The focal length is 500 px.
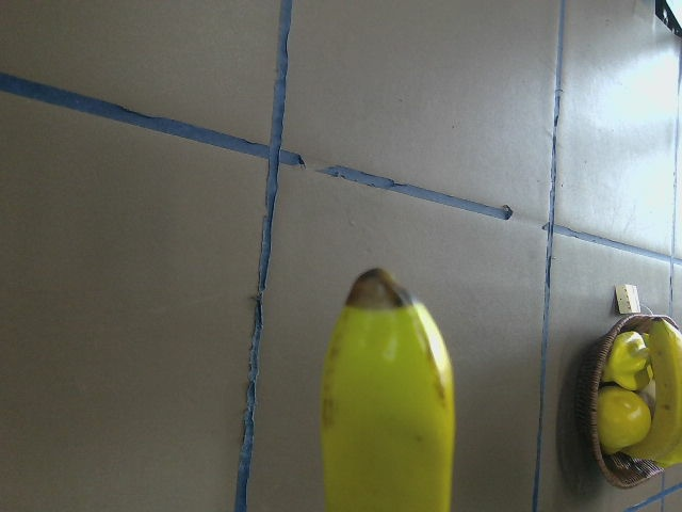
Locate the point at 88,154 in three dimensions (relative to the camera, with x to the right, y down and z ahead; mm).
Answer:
(-152, -63, 297)

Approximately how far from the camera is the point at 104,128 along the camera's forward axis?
0.30 m

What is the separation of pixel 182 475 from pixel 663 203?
852mm

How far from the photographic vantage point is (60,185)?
0.944 feet

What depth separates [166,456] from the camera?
32.5 cm

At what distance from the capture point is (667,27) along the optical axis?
2.783 feet

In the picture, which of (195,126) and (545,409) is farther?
(545,409)

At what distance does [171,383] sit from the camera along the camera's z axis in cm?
32.7

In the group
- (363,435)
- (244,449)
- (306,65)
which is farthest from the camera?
(306,65)

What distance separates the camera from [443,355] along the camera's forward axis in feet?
0.44

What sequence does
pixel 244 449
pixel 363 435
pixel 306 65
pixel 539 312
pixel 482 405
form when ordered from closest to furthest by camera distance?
pixel 363 435 < pixel 244 449 < pixel 306 65 < pixel 482 405 < pixel 539 312

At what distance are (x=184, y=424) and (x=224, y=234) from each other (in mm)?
131

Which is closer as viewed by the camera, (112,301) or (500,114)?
(112,301)

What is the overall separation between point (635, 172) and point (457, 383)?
499mm

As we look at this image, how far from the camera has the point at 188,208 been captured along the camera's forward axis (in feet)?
1.10

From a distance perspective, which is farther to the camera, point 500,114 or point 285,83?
point 500,114

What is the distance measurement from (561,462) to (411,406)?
0.61 metres

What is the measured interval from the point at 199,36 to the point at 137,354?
0.711 ft

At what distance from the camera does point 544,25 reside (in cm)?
60.6

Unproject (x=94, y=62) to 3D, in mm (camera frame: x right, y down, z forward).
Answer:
(-150, -119, 299)

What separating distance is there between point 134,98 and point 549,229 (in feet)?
1.61

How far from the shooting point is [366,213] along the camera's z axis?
0.43m

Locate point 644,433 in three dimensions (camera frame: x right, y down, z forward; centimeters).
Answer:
(37.0, 21.4, 60.4)
